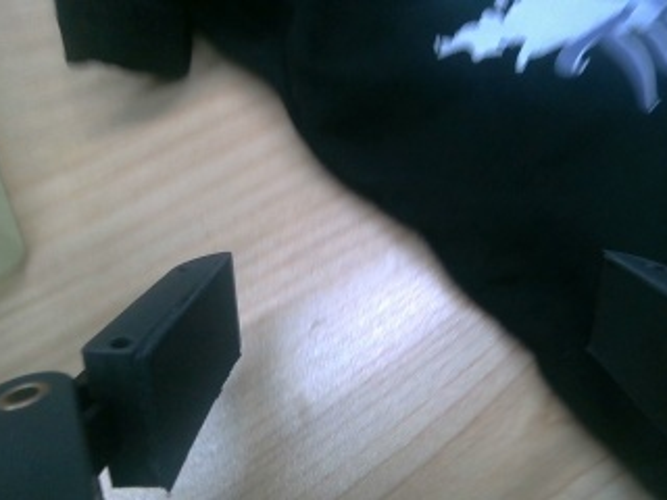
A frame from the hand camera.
The surface at [582, 282] and the surface at [201, 207]: which of them is farther from the lens?
The surface at [201, 207].
Which sits in front relative to the camera, the surface at [547, 242] or the surface at [51, 171]?
The surface at [547, 242].
At what distance from the camera does the surface at [455, 413] appear?
~10.4 cm.
Report the depth value at the surface at [461, 153].
~12.0 cm.
how far between the surface at [461, 153] and the surface at [455, 413]
~6.7 cm.
